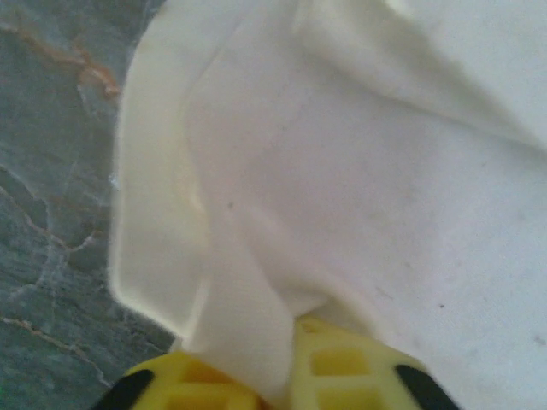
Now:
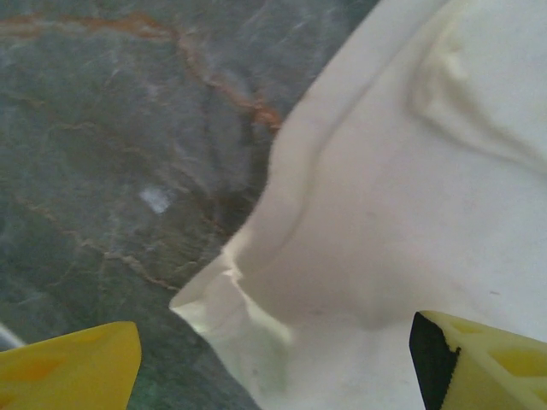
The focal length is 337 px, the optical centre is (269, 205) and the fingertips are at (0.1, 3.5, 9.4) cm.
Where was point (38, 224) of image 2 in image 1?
out of view
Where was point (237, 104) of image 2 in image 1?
[49, 58]
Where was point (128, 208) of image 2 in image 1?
out of view
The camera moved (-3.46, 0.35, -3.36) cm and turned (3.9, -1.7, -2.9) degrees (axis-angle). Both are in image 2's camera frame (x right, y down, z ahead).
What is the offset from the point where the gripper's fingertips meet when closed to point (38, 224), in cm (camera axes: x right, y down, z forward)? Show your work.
In image 1: out of view, so can't triangulate
Estimated depth ≈ 12.2 cm
Right of the camera = (x - centre x) * depth / focal length = (38 - 269) * 12.2 / 337 = -8.4 cm
Down from the camera = (y - centre y) * depth / focal length = (224 - 205) * 12.2 / 337 = 0.7 cm
Offset = (right, down, depth) - fingertips = (-8.4, 0.7, 12.2) - (0.1, 3.5, 9.4) = (-8.5, -2.8, 2.8) cm
If I closed now, would that point be between the fingertips? no
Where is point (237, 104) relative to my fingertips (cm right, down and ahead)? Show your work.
In image 1: (49, 58)
Lens distortion: small
With the camera's turn undone = (49, 58) rotated by (-3.9, 1.7, 2.9) degrees = (75, 77)
Parallax in x = 75 - 237 = -162 px
Pixels from centre = 75 - 269 = -194 px
Depth = (focal length * move right - pixels from centre * move ahead) / parallax = (337 * (-3.46) - (-194) * (-3.36)) / (-162) = (-1166.02 - 651.84) / (-162) = -1817.86 / (-162) = 11.2 cm
Right of the camera = (x - centre x) * depth / focal length = (237 - 269) * 11.2 / 337 = -1.1 cm
Down from the camera = (y - centre y) * depth / focal length = (104 - 205) * 11.2 / 337 = -3.4 cm
Offset = (right, down, depth) - fingertips = (-1.1, -3.4, 11.2) - (0.1, 3.5, 9.4) = (-1.2, -6.9, 1.8) cm
If I closed now, would that point be between the fingertips? no
